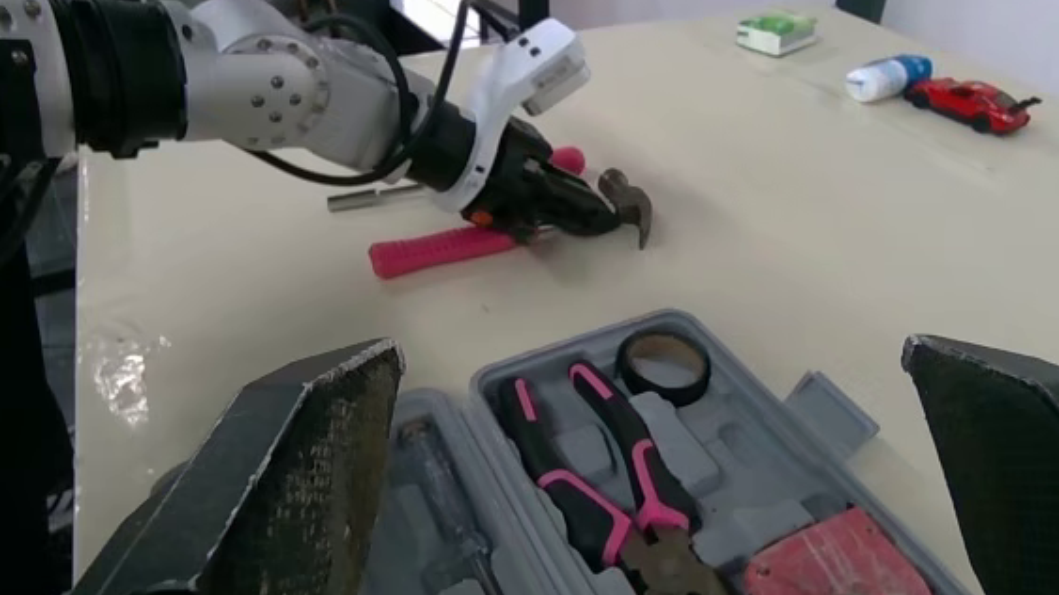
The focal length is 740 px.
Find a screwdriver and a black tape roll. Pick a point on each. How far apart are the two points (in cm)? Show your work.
Screwdriver: pixel (422, 441), depth ≈ 31.5 cm
Black tape roll: pixel (655, 345), depth ≈ 35.6 cm
Offset across the image ≈ 11.1 cm
Depth offset = 35.6 − 31.5 = 4.1 cm
Distance = √(offset across the image² + depth offset²) = √(11.1² + 4.1²) = 11.8 cm
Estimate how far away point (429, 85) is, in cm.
39.6
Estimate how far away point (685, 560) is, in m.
0.266
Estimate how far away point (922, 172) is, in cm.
55.7
